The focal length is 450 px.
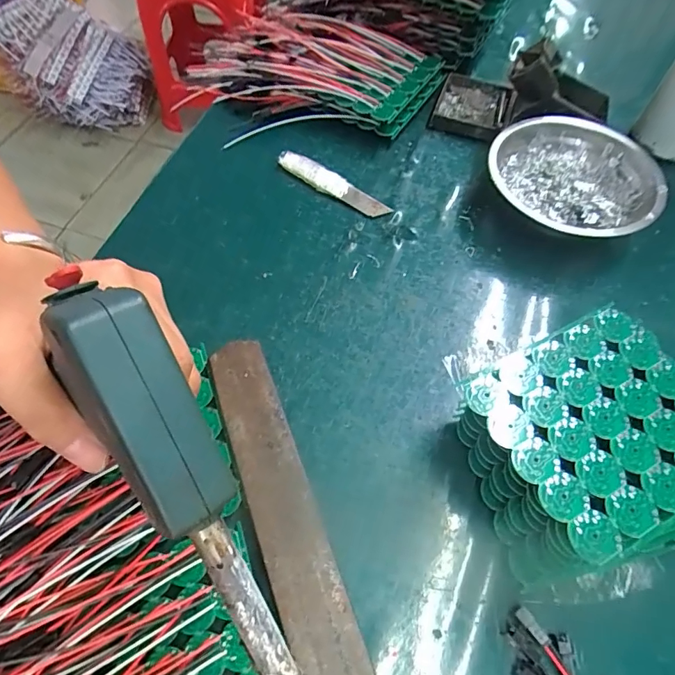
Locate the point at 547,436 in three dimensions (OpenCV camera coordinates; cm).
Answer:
(10.0, 4.7, 21.4)

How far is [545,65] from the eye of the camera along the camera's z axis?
1.172ft

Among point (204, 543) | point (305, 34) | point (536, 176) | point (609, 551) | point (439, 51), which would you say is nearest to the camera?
point (204, 543)

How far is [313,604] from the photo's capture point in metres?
0.221

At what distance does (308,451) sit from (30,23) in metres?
1.882

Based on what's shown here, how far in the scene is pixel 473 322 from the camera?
31.7cm

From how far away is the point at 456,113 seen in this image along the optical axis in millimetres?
424

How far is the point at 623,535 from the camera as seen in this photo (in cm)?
19.1

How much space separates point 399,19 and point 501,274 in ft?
0.950

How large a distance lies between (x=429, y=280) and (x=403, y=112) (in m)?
0.170

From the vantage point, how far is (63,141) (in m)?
1.606

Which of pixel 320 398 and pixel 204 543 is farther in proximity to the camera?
pixel 320 398

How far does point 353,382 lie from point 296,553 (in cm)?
10.9

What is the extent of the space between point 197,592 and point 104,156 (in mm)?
1728

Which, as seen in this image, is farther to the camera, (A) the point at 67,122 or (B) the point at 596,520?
(A) the point at 67,122

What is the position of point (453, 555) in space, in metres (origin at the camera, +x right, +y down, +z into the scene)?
(0.063, 0.119, 0.245)

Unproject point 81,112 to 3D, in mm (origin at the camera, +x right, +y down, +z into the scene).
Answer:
(-860, -757, 1514)

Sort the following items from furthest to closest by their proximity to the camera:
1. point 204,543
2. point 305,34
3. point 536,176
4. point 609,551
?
point 305,34 → point 536,176 → point 609,551 → point 204,543

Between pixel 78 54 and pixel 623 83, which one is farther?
pixel 78 54

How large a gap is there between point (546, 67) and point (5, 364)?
16.37 inches

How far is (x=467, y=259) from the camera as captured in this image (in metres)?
0.345

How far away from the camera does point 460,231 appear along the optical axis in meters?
0.358

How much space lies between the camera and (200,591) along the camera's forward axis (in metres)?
0.226
